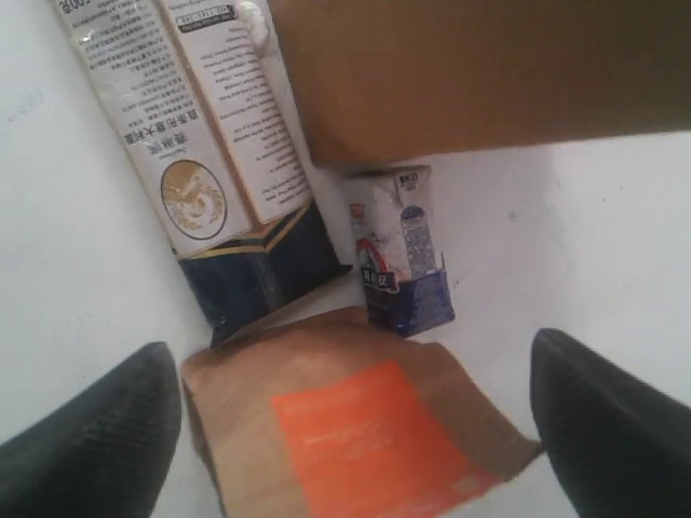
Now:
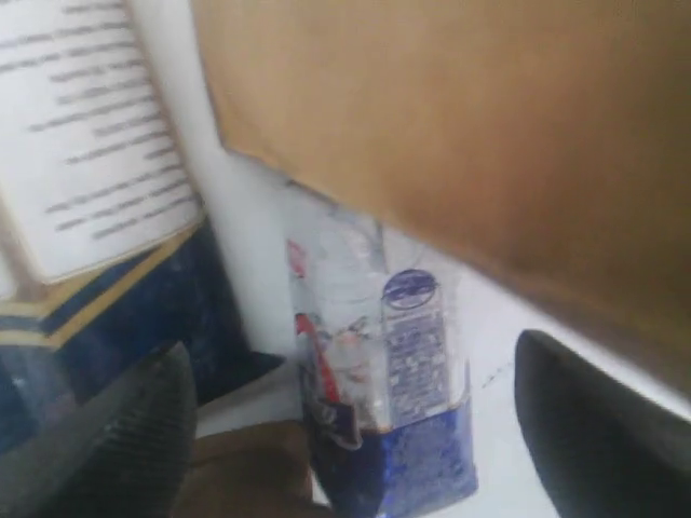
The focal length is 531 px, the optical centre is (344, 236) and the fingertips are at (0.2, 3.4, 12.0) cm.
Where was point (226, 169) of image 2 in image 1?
[317, 175]
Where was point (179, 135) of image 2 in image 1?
[300, 160]
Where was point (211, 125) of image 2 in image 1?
[308, 155]
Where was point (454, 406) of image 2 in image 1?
[438, 270]
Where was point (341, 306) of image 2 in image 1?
[384, 225]
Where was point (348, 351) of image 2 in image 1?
[388, 245]
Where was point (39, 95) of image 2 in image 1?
[258, 145]
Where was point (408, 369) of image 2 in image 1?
[416, 251]
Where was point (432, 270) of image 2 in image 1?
[421, 205]
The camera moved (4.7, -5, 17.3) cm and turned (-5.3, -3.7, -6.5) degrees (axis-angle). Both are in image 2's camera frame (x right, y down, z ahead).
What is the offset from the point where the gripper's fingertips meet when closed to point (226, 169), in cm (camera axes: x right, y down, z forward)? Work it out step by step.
In image 1: (317, 175)
Lens distortion: small
Corrected for the turn = (317, 175) rotated by (5.3, 3.7, 6.5) degrees = (361, 124)
Disparity in x = 361 - 226 = 135 px
Pixels from centre = 361 - 344 = 17 px
Depth = (focal length × move right - pixels from centre × move ahead) / disparity = (531 × 4.7 - 17 × 17.3) / 135 = (2495.7 - 294.1) / 135 = 2201.6 / 135 = 16.3 cm
Right of the camera = (x - centre x) × depth / focal length = (226 - 344) × 16.3 / 531 = -3.6 cm
Down from the camera = (y - centre y) × depth / focal length = (169 - 236) × 16.3 / 531 = -2.1 cm
Offset = (right, down, depth) - fingertips = (-3.6, -2.1, 16.3) - (0.2, 3.4, 12.0) = (-3.8, -5.5, 4.3) cm
Between the fingers? no
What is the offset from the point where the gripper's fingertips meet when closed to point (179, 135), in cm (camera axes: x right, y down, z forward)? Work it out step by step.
In image 1: (300, 160)
Lens distortion: small
Corrected for the turn = (300, 160) rotated by (5.3, 3.7, 6.5) degrees = (346, 107)
Disparity in x = 346 - 179 = 167 px
Pixels from centre = 346 - 344 = 2 px
Depth = (focal length × move right - pixels from centre × move ahead) / disparity = (531 × 4.7 - 2 × 17.3) / 167 = (2495.7 - 34.6) / 167 = 2461.1 / 167 = 14.7 cm
Right of the camera = (x - centre x) × depth / focal length = (179 - 344) × 14.7 / 531 = -4.6 cm
Down from the camera = (y - centre y) × depth / focal length = (135 - 236) × 14.7 / 531 = -2.8 cm
Offset = (right, down, depth) - fingertips = (-4.6, -2.8, 14.7) - (0.2, 3.4, 12.0) = (-4.8, -6.2, 2.7) cm
Between the fingers? no
